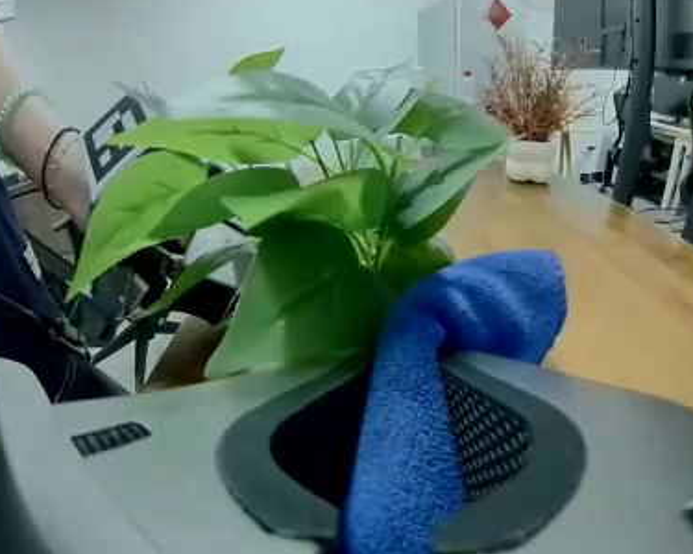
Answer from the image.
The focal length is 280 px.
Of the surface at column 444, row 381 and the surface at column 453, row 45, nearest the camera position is the surface at column 444, row 381.
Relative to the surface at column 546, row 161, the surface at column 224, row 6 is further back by 0.947 meters.
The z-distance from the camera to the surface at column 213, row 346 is 0.239 meters.
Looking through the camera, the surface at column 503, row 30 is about 1.003 meters away.
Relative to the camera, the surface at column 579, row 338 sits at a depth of 0.173 meters.
